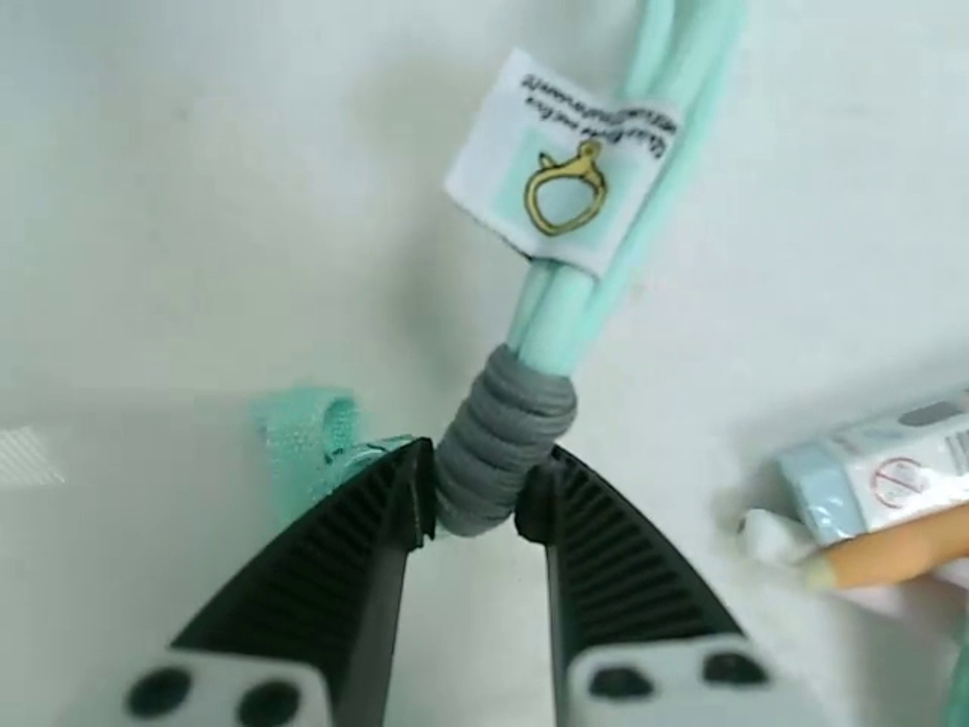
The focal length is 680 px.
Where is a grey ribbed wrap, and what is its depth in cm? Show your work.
Position in the image: (506, 427)
Endpoints: (451, 422), (531, 467)
Apparent size = √((531 - 451)² + (467 - 422)²) = 92 px
Real size ≈ 1.7 cm
Depth = focal length × real size / apparent size = 680 × 1.7 / 92 = 12.6 cm
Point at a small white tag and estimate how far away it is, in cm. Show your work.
Position in the image: (556, 167)
Endpoints: (476, 121), (641, 204)
Apparent size = √((641 - 476)² + (204 - 121)²) = 185 px
Real size ≈ 3.2 cm
Depth = focal length × real size / apparent size = 680 × 3.2 / 185 = 11.8 cm
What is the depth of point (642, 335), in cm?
15.5
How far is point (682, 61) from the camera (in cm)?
11.6
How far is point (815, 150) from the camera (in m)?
0.14
